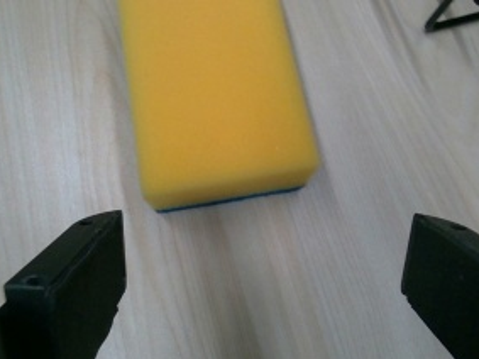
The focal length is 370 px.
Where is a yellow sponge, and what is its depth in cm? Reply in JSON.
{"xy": [224, 131], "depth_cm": 14.5}
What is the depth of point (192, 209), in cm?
17.1
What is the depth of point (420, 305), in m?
0.090
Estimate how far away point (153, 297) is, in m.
0.163
